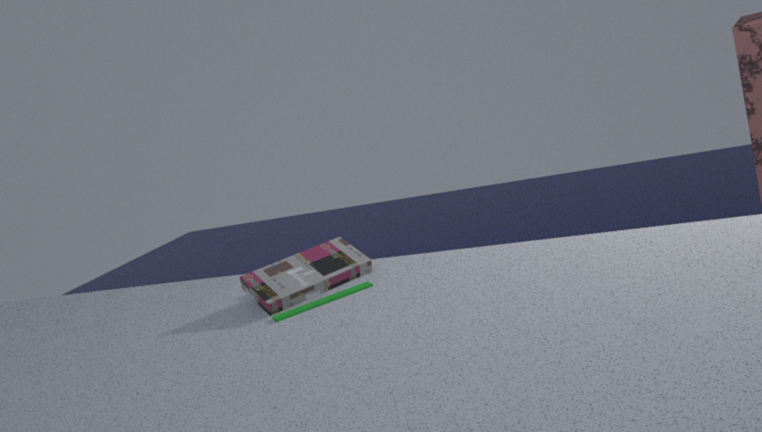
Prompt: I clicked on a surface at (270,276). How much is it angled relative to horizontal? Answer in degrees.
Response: 21

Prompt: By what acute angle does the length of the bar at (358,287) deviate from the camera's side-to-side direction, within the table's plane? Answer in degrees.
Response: 22

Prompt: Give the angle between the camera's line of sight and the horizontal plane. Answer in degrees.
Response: 12

